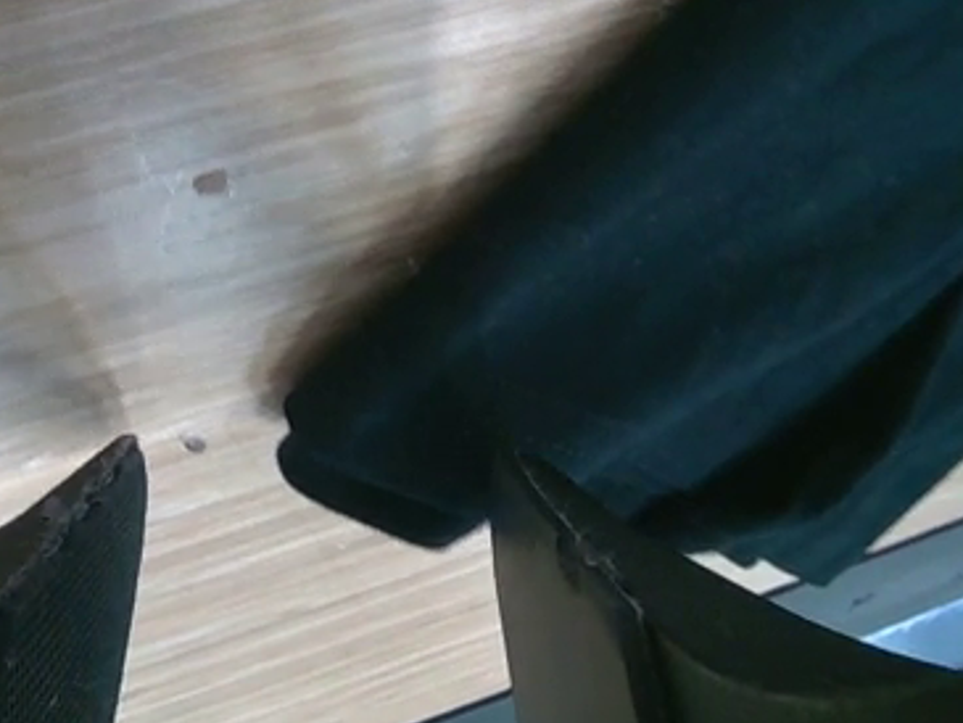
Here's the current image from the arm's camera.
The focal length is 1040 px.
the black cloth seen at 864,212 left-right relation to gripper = right
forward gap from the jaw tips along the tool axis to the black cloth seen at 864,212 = 3.7 centimetres
